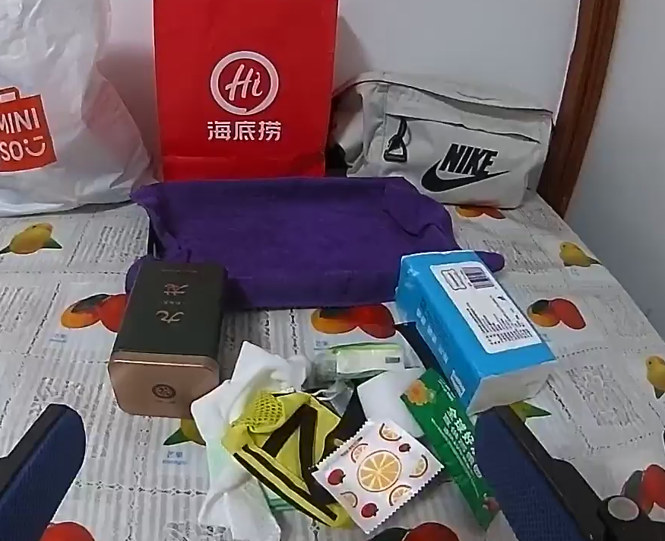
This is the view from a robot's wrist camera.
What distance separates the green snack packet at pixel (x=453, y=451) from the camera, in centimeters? That's 29.8 centimeters.
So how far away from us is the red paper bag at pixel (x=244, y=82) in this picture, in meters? It's 0.543 meters away.
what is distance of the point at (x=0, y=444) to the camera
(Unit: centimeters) 27.2 centimeters from the camera.
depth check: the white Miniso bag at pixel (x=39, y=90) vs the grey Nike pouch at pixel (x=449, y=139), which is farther The more distant is the grey Nike pouch.
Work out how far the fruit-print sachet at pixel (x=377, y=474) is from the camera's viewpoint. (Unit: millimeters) I'd say 271 millimeters.
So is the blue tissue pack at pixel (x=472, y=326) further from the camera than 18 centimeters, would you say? yes
